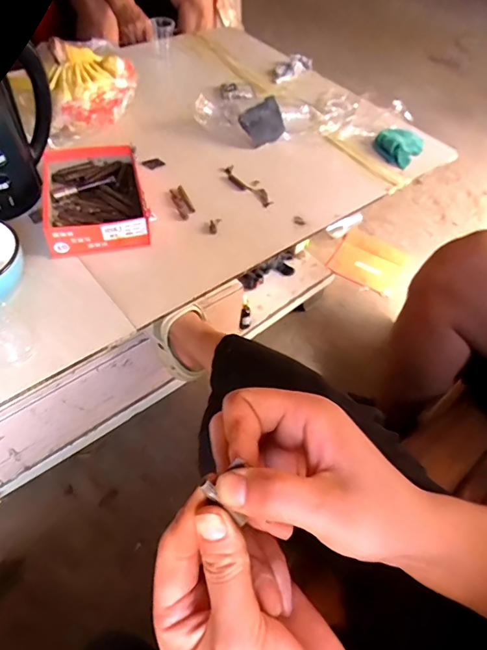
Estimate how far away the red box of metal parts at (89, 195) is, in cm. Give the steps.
Edge pixels: (96, 146), (96, 253)
True size ~ 17.4 cm
Apparent size = 253 - 146 = 107 px
Focal length ~ 430 px
Distance from the camera = focal length * true size / apparent size = 430 * 17.4 / 107 = 69.9 cm
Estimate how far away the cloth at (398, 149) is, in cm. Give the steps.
Edge pixels: (378, 133), (410, 162)
True size ~ 9.1 cm
Apparent size = sqrt((410 - 378)**2 + (162 - 133)**2) = 43 px
Distance from the camera = focal length * true size / apparent size = 430 * 9.1 / 43 = 91.0 cm
